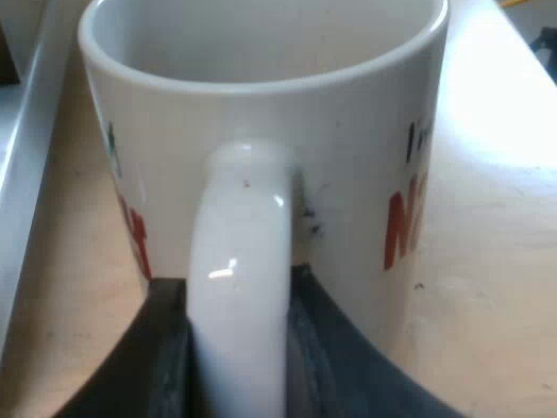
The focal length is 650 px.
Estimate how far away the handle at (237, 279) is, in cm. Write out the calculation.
Physical size ≈ 1.5 cm
Opposite edges: (188, 278), (289, 282)
Apparent size = √((289 - 188)² + (282 - 278)²) = 101 px
Distance from the camera = focal length · physical size / apparent size = 650 · 1.5 / 101 = 9.7 cm
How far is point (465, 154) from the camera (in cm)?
31.8
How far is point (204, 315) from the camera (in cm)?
9.6
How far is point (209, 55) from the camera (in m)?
0.189
